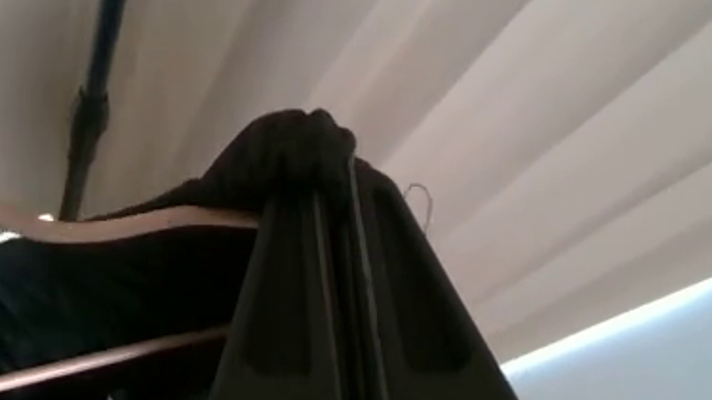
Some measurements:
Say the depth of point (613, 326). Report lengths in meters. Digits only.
1.320

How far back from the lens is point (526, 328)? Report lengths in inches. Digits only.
55.2

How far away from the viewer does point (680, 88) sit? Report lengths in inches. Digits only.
32.4

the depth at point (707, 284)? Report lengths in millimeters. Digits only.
1168

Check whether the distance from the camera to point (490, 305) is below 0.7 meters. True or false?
false

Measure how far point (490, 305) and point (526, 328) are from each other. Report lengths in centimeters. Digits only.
13.0

